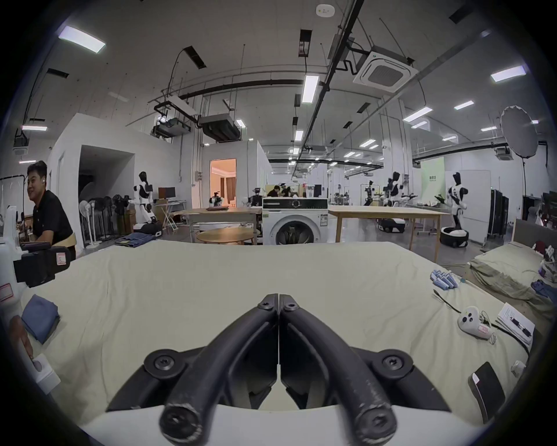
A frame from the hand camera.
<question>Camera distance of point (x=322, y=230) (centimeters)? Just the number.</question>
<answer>145.4</answer>
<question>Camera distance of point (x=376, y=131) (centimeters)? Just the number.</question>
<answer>649.0</answer>
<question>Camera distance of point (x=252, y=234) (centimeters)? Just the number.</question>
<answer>183.5</answer>
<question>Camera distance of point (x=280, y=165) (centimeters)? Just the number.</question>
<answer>830.1</answer>
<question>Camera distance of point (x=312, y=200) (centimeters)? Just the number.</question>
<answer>141.1</answer>
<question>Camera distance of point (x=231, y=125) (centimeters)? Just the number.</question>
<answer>488.1</answer>
